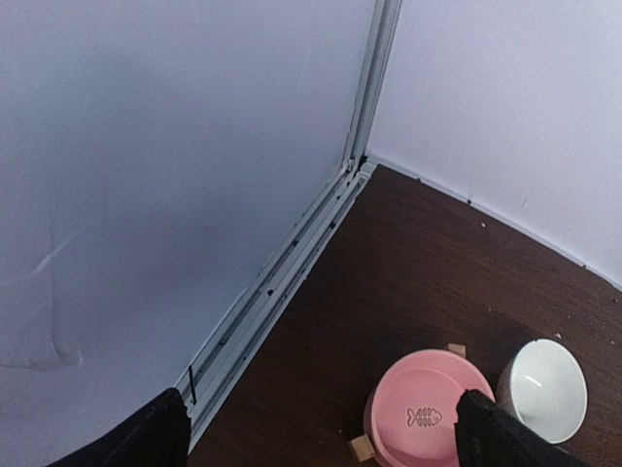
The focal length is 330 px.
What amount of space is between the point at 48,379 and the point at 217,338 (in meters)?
0.21

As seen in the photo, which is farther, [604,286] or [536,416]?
[604,286]

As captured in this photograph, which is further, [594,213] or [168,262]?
[594,213]

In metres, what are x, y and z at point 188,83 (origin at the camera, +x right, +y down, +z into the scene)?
(-0.076, -0.093, 0.164)

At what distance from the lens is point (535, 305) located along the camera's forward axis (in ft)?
1.31

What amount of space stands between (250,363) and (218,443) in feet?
0.29

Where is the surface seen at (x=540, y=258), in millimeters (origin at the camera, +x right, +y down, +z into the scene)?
(367, 24, 461)

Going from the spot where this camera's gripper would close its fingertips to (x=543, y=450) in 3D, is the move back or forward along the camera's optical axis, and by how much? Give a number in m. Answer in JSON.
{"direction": "back", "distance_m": 0.040}

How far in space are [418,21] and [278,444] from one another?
54.6 cm

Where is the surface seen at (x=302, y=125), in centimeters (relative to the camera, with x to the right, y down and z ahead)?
(-1.9, -13.0, 34.6)

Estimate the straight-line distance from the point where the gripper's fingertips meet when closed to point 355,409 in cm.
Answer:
23.6

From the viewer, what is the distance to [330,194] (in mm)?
498

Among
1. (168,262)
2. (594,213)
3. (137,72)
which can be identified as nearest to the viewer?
(137,72)

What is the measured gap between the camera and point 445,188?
0.55 meters

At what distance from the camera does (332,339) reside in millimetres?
343

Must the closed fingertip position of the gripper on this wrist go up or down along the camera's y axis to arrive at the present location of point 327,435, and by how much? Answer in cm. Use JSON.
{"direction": "down", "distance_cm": 13.1}

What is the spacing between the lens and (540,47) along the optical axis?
320 mm

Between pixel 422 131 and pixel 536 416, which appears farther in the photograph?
pixel 422 131

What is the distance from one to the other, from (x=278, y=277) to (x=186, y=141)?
0.759ft

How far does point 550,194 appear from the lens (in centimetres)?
45.0

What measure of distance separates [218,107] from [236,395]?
258 mm

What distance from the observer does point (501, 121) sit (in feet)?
1.39

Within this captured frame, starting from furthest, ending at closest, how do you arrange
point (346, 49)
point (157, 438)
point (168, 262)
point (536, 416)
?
point (346, 49) > point (536, 416) > point (168, 262) > point (157, 438)

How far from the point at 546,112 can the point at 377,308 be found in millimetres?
376

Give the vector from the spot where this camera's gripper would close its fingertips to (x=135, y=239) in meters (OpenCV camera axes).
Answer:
(-0.117, -0.055, 0.091)

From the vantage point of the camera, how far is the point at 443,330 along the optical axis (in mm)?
364

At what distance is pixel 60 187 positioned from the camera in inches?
4.61
